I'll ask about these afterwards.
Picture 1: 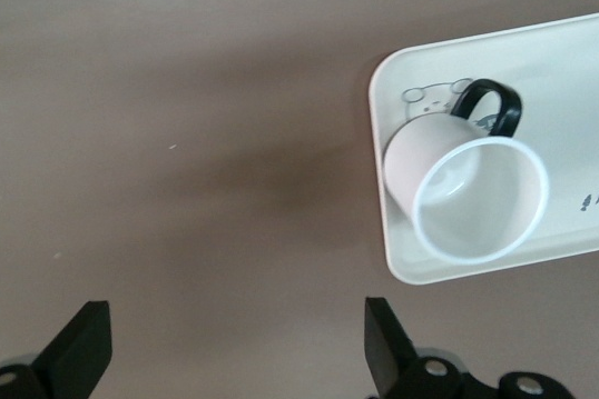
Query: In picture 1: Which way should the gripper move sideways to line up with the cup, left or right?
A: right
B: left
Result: A: right
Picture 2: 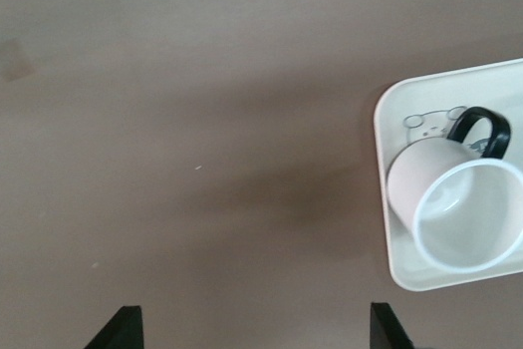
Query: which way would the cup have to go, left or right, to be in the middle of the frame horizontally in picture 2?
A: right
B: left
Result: B: left
